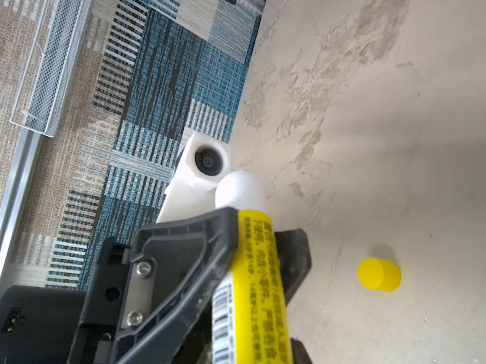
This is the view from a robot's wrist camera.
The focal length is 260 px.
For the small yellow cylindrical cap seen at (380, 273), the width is 2 centimeters.
